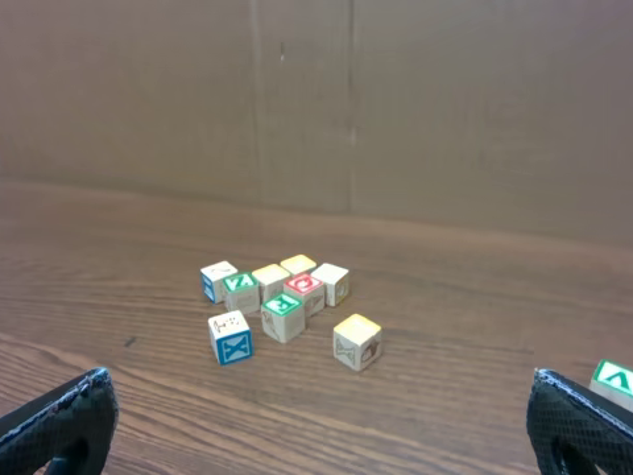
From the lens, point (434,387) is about 33.5 cm away.
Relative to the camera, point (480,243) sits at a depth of 55.6 cm.
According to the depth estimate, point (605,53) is 46.3 cm from the camera.
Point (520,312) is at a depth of 42.0 cm.
